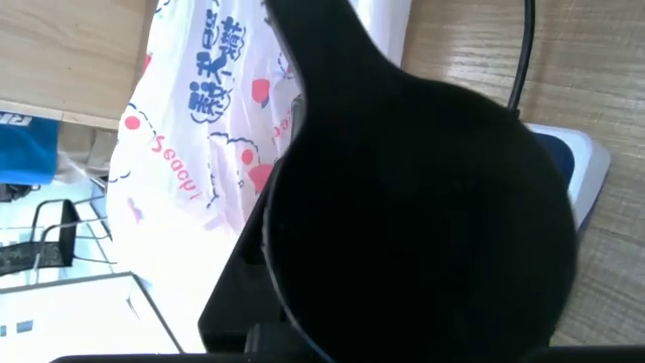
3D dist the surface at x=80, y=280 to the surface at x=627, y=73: 281.2 centimeters.
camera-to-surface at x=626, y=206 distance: 15.9 centimeters.
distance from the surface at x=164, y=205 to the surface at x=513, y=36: 31.1 centimeters.
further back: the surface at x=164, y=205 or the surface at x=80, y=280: The surface at x=80, y=280.
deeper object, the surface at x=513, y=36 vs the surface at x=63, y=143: The surface at x=63, y=143.
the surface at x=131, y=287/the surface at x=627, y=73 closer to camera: The surface at x=627, y=73.
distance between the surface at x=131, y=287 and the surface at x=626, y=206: 275.5 centimeters.
